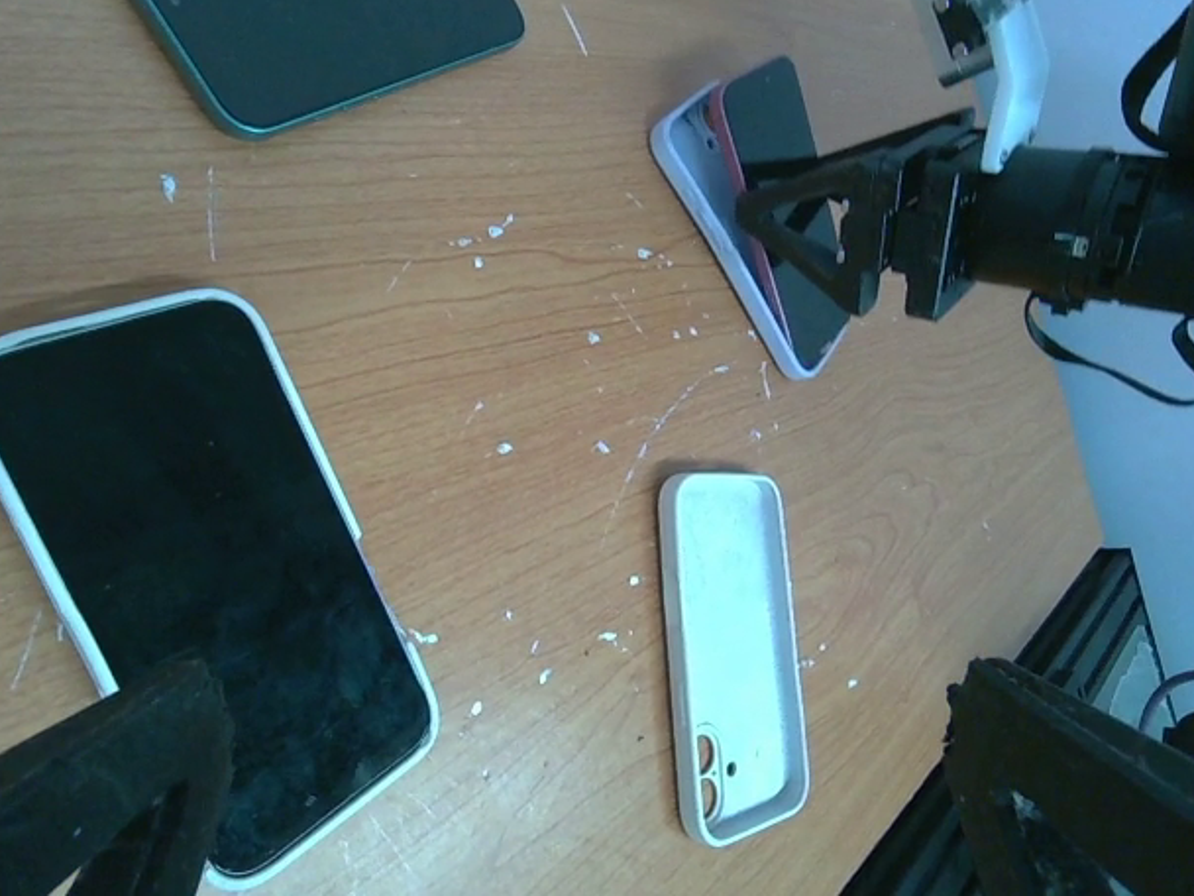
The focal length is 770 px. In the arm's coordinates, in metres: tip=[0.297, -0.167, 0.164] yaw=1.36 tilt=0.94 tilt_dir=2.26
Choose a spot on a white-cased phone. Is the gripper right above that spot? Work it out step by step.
White-cased phone: at (191, 562)
Where the gripper would land: (234, 665)
Error right in the picture: about -0.014 m
Error up in the picture: about 0.026 m
Picture right, in the arm's axes = (cos(yaw), sin(yaw)) = (cos(1.36), sin(1.36)) = (0.209, 0.978)
Picture up, in the arm's axes = (-sin(yaw), cos(yaw)) = (-0.978, 0.209)
Move = error right * picture right + error up * picture up = -0.014 * (0.209, 0.978) + 0.026 * (-0.978, 0.209) = (-0.028, -0.008) m
New position = tip + move = (0.297, -0.167) + (-0.028, -0.008) = (0.269, -0.175) m
Length of the move = sqrt((-0.028)^2 + (-0.008)^2) = 0.029 m
Lined up (within 0.02 m)? 0.029 >= 0.02, so no
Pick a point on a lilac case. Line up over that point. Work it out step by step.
Lilac case: at (711, 219)
Where the gripper would land: (234, 665)
Error right in the picture: about 0.198 m
Error up in the picture: about 0.199 m
Picture right, in the arm's axes = (cos(yaw), sin(yaw)) = (cos(1.36), sin(1.36)) = (0.209, 0.978)
Picture up, in the arm's axes = (-sin(yaw), cos(yaw)) = (-0.978, 0.209)
Move = error right * picture right + error up * picture up = 0.198 * (0.209, 0.978) + 0.199 * (-0.978, 0.209) = (-0.153, 0.235) m
New position = tip + move = (0.297, -0.167) + (-0.153, 0.235) = (0.144, 0.068) m
Length of the move = sqrt((-0.153)^2 + 0.235^2) = 0.280 m
Lined up already (within 0.02 m)? 0.280 >= 0.02, so no
